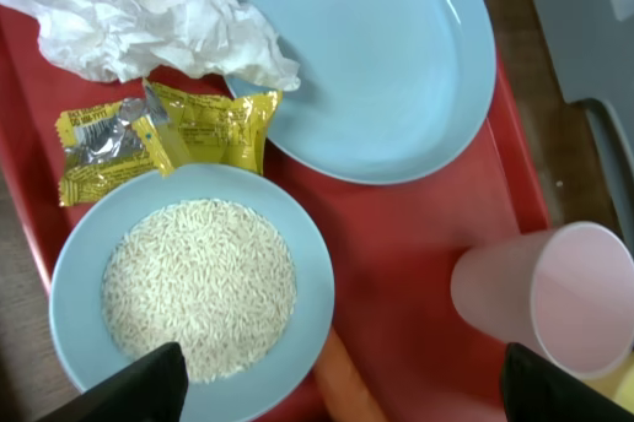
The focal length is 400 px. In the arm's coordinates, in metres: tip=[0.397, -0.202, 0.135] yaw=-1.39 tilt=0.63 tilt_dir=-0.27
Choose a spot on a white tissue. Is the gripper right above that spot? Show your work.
White tissue: at (107, 38)
Where the gripper would land: (274, 308)
Gap right in the image ≈ -0.083 m
Gap up in the image ≈ 0.124 m
Image right, in the arm's axes = (cos(yaw), sin(yaw)) = (cos(-1.39), sin(-1.39)) = (0.180, -0.984)
Image up, in the arm's axes = (-sin(yaw), cos(yaw)) = (0.984, 0.180)
Move = gap right × image right + gap up × image up = -0.083 × (0.180, -0.984) + 0.124 × (0.984, 0.180) = (0.107, 0.104) m
New position = tip + move = (0.397, -0.202) + (0.107, 0.104) = (0.504, -0.098) m
Distance to move = √(0.107² + 0.104²) = 0.149 m
Lined up (within 0.02 m)? 0.149 ≥ 0.02, so no
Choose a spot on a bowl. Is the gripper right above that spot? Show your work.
Bowl: at (227, 402)
Where the gripper would land: (274, 308)
Gap right in the image ≈ -0.022 m
Gap up in the image ≈ -0.044 m
Image right, in the arm's axes = (cos(yaw), sin(yaw)) = (cos(-1.39), sin(-1.39)) = (0.180, -0.984)
Image up, in the arm's axes = (-sin(yaw), cos(yaw)) = (0.984, 0.180)
Move = gap right × image right + gap up × image up = -0.022 × (0.180, -0.984) + (-0.044) × (0.984, 0.180) = (-0.047, 0.014) m
New position = tip + move = (0.397, -0.202) + (-0.047, 0.014) = (0.350, -0.188) m
Distance to move = √((-0.047)² + 0.014²) = 0.049 m
Lined up (within 0.02 m)? 0.049 ≥ 0.02, so no
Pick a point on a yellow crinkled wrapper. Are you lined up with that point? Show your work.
Yellow crinkled wrapper: at (208, 128)
Where the gripper would land: (274, 308)
Gap right in the image ≈ -0.038 m
Gap up in the image ≈ 0.089 m
Image right, in the arm's axes = (cos(yaw), sin(yaw)) = (cos(-1.39), sin(-1.39)) = (0.180, -0.984)
Image up, in the arm's axes = (-sin(yaw), cos(yaw)) = (0.984, 0.180)
Move = gap right × image right + gap up × image up = -0.038 × (0.180, -0.984) + 0.089 × (0.984, 0.180) = (0.081, 0.053) m
New position = tip + move = (0.397, -0.202) + (0.081, 0.053) = (0.478, -0.149) m
Distance to move = √(0.081² + 0.053²) = 0.097 m
Lined up (within 0.02 m)? 0.097 ≥ 0.02, so no
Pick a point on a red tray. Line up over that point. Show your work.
Red tray: at (399, 228)
Where the gripper would land: (274, 308)
Gap right in the image ≈ 0.082 m
Gap up in the image ≈ 0.047 m
Image right, in the arm's axes = (cos(yaw), sin(yaw)) = (cos(-1.39), sin(-1.39)) = (0.180, -0.984)
Image up, in the arm's axes = (-sin(yaw), cos(yaw)) = (0.984, 0.180)
Move = gap right × image right + gap up × image up = 0.082 × (0.180, -0.984) + 0.047 × (0.984, 0.180) = (0.061, -0.072) m
New position = tip + move = (0.397, -0.202) + (0.061, -0.072) = (0.458, -0.274) m
Distance to move = √(0.061² + (-0.072)²) = 0.094 m
Already lined up (within 0.02 m)? 0.094 ≥ 0.02, so no
